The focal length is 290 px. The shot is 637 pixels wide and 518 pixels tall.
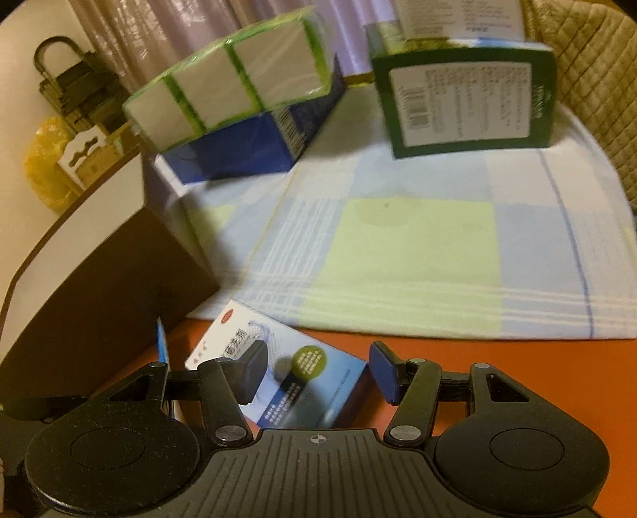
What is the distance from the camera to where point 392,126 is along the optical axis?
0.916 ft

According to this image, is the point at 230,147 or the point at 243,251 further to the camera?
the point at 230,147

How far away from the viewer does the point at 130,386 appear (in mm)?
71

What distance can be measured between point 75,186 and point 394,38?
4.901 ft

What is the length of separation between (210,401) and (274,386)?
10.3 cm

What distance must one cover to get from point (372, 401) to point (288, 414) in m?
0.059

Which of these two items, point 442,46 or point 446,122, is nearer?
point 442,46

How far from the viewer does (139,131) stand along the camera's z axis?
30.7cm

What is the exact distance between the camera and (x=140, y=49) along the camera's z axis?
3.573 feet

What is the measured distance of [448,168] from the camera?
27.9cm

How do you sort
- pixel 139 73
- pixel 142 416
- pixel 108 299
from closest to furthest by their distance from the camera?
pixel 142 416
pixel 108 299
pixel 139 73

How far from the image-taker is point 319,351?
0.565ft

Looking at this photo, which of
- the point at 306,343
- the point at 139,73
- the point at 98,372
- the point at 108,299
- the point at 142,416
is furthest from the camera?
the point at 139,73

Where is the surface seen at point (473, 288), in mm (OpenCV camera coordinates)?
(114, 9, 198)

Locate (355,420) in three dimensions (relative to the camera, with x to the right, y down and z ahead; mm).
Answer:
(24, 93, 176)

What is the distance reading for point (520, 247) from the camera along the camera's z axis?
202 mm

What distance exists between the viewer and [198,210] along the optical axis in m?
0.383

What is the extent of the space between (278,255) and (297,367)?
0.448ft

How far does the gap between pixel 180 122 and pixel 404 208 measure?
282 mm

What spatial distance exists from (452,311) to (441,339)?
2.1 centimetres

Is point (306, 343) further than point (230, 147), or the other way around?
point (230, 147)

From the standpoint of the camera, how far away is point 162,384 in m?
0.074

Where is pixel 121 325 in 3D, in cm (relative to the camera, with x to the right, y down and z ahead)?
(-18.8, 4.7, 23.8)
